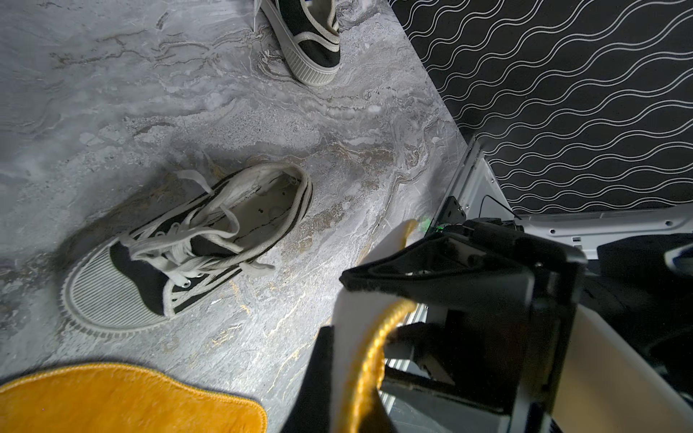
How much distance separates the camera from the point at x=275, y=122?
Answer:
330 mm
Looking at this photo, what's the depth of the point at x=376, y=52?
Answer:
451 mm
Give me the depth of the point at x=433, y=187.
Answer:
509 mm
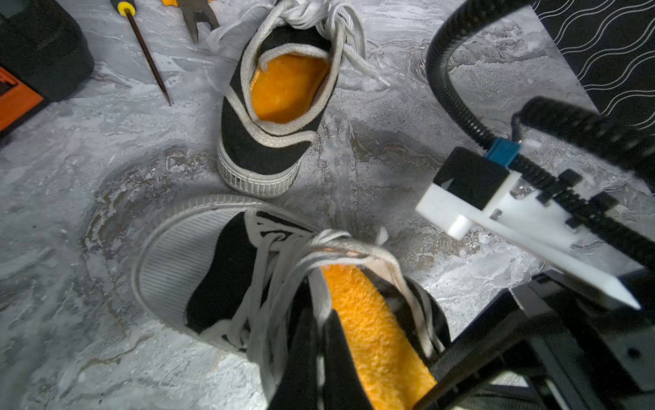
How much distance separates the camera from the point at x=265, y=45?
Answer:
188 mm
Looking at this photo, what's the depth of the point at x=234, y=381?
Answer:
181 mm
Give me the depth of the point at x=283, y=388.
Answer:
58 mm
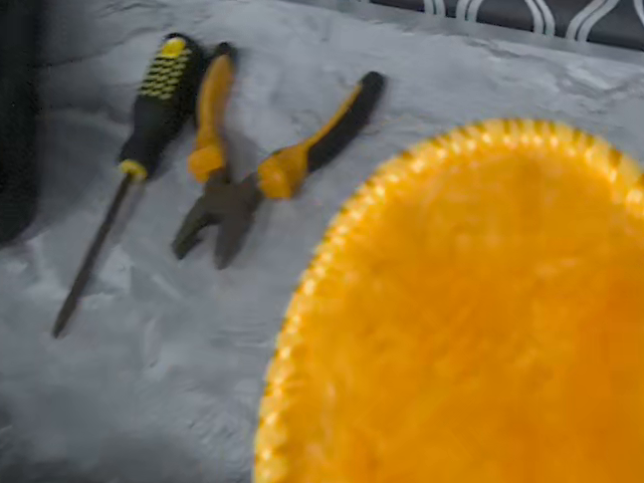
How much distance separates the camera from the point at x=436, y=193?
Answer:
95 mm
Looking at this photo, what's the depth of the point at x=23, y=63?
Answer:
455 mm
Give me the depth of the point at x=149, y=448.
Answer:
329 mm
